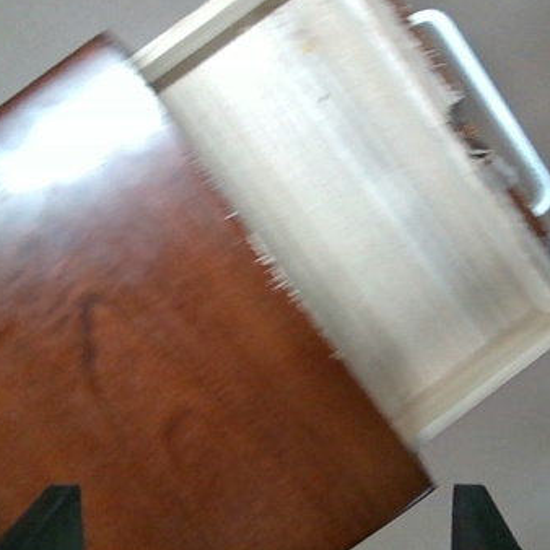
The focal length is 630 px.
**Question:** Would you say the handle is left or right of the gripper?
**Answer:** Right

**Question:** How far ahead along the tool axis is the handle from the TCP (inches)?
**Answer:** 10.9 inches

